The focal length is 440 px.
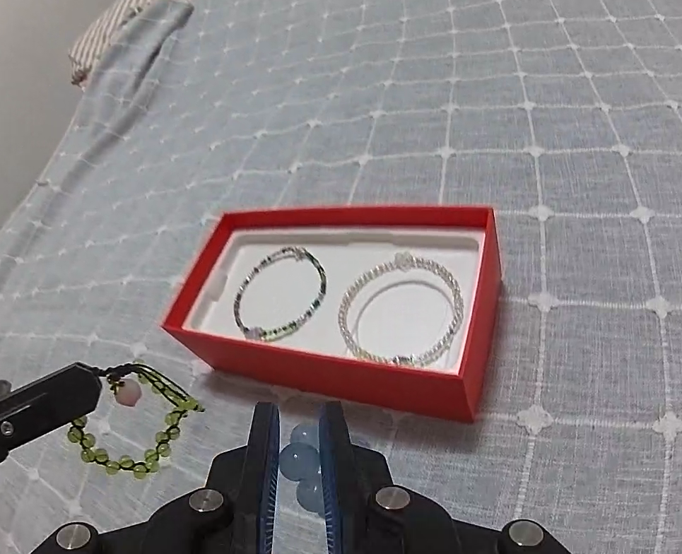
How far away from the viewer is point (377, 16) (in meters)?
0.592

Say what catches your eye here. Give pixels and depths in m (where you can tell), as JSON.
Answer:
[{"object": "red box", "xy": [336, 379], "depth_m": 0.209}, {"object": "light blue bead bracelet", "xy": [304, 474]}, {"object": "pearl bracelet", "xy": [401, 319]}, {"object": "green bead bracelet", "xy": [134, 435]}, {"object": "dark beaded bracelet", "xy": [283, 302]}]

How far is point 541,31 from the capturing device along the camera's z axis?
42.7cm

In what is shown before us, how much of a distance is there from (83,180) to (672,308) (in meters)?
0.812

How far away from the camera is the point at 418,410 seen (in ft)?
0.684

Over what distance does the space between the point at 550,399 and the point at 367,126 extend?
0.303 m

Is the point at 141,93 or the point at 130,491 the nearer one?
the point at 130,491

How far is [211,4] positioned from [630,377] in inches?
39.58

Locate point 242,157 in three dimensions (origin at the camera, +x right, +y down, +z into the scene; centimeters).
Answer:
(-10.5, -13.2, 45.5)

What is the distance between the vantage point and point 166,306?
1.117 feet

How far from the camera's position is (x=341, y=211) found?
9.78 inches

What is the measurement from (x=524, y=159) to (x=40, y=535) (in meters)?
0.476

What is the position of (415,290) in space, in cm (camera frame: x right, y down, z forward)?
(3.8, 0.7, 22.1)

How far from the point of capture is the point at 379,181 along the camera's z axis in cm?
34.2

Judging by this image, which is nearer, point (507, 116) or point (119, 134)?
point (507, 116)

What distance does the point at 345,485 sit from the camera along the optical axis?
3.19 inches

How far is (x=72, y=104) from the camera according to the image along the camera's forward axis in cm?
157.9

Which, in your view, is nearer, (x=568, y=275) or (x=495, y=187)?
(x=568, y=275)
